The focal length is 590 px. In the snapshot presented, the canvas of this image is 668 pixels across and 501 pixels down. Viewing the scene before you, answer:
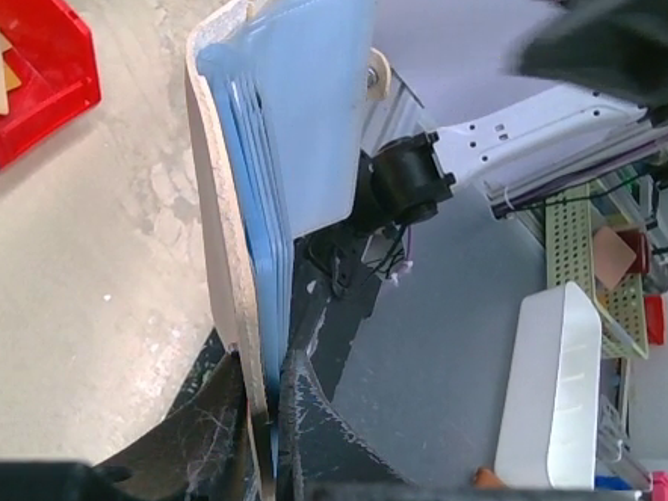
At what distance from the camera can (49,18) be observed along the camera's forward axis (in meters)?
0.461

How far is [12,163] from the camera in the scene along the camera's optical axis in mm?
462

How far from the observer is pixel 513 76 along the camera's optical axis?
0.855 meters

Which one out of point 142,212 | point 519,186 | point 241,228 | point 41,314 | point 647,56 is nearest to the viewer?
point 241,228

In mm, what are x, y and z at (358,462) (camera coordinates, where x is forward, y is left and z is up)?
(83, -4, -30)

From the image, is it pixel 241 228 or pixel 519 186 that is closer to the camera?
pixel 241 228

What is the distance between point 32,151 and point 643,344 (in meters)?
0.979

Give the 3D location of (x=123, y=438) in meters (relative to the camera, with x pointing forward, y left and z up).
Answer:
(0.453, 0.167, -0.149)

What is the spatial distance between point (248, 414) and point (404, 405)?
0.600 metres

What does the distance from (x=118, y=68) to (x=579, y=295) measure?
706 mm

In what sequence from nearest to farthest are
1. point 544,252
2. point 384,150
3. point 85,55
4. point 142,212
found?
point 85,55 < point 142,212 < point 384,150 < point 544,252

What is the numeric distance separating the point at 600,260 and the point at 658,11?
0.872m

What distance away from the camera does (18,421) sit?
405mm

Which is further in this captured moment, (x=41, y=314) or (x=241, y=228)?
(x=41, y=314)

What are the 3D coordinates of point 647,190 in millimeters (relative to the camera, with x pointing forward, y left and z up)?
(1446, -751, 142)

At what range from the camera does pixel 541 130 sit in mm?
570

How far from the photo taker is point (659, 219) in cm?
142.4

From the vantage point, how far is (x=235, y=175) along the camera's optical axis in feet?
0.398

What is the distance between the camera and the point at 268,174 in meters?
0.129

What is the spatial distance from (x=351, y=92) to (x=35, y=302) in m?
0.356

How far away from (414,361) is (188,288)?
0.313 m

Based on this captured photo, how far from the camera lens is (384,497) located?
0.033m

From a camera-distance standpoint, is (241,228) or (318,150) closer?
(241,228)
